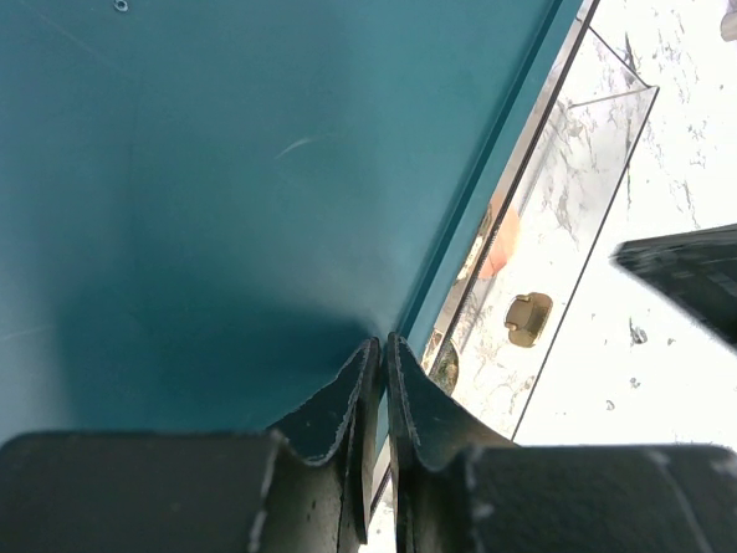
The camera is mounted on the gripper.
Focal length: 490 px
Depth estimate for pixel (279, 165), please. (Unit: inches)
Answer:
approx. 5.2 in
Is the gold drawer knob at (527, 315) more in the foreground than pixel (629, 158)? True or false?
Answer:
true
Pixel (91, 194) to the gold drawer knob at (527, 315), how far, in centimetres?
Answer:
approx. 26.6 cm
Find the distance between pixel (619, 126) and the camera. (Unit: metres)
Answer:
approx. 0.389 m
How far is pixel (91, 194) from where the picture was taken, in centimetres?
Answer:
approx. 11.5 cm
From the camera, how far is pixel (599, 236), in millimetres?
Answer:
approx. 392 mm
